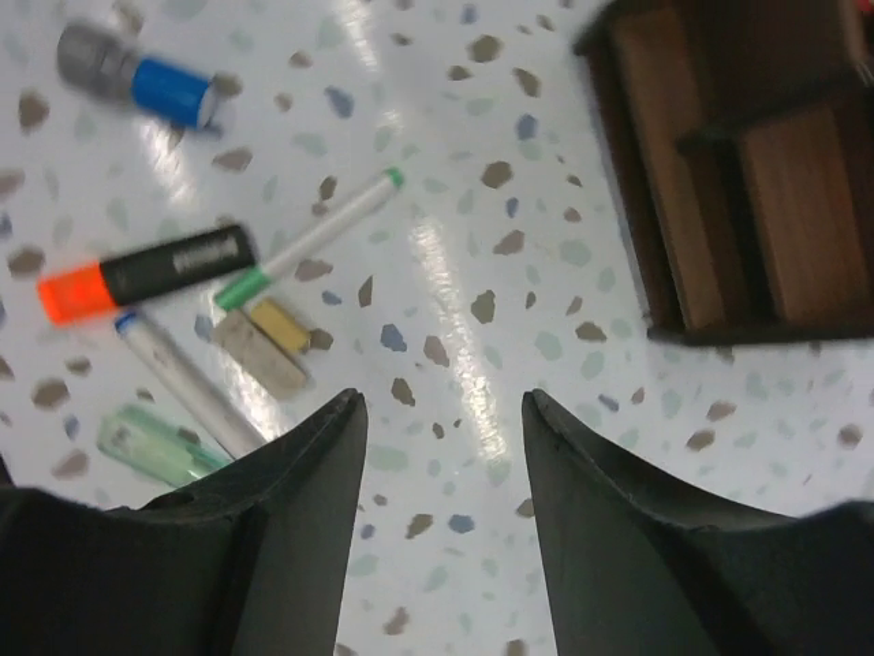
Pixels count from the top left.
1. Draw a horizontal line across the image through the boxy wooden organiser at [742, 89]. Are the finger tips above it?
No.
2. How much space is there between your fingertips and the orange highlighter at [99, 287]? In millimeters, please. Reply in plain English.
Measured from the fingertips, the orange highlighter at [99, 287] is 217 millimeters away.
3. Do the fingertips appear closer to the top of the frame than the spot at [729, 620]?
Yes.
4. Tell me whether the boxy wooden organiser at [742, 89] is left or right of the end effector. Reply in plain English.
To grasp the boxy wooden organiser at [742, 89], the jaws have to slide right.
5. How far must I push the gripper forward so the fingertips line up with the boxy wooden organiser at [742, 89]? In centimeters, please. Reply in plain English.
Along the tool axis, the boxy wooden organiser at [742, 89] sits beyond the tool tip by 17.7 centimeters.
